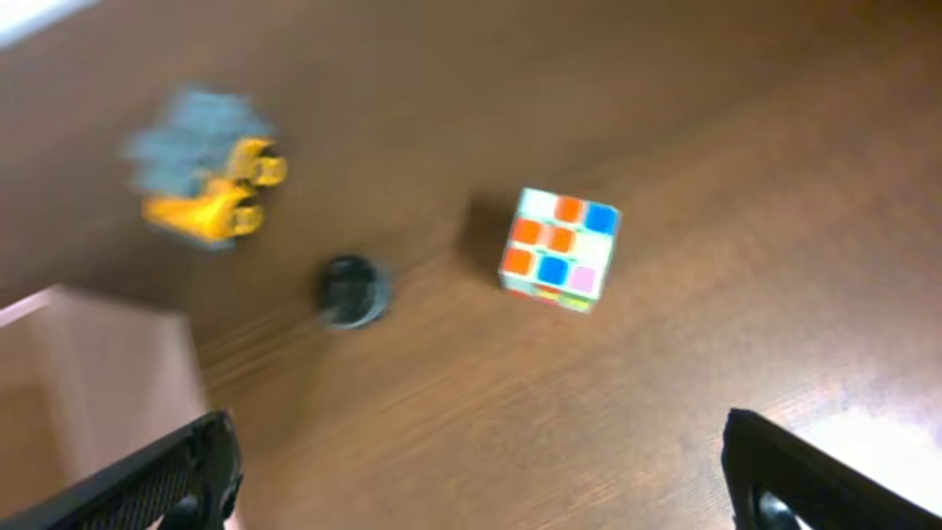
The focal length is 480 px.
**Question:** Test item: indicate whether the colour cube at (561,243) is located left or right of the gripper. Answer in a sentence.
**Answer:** The lateral correction needed for the colour cube at (561,243) is to the right.

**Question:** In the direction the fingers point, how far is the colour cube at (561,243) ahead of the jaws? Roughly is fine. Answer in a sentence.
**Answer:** In the gripper's forward direction, the gap from the tips to the colour cube at (561,243) measures 19 cm.

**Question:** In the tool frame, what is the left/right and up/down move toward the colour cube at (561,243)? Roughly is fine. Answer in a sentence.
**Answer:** To center the colour cube at (561,243) on the tool axis, the gripper moves 5 cm right and 3 cm down.

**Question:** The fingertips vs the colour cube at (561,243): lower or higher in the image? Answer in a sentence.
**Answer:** In the image, the fingertips appear lower than the colour cube at (561,243).

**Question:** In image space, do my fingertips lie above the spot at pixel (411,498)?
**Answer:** Yes.

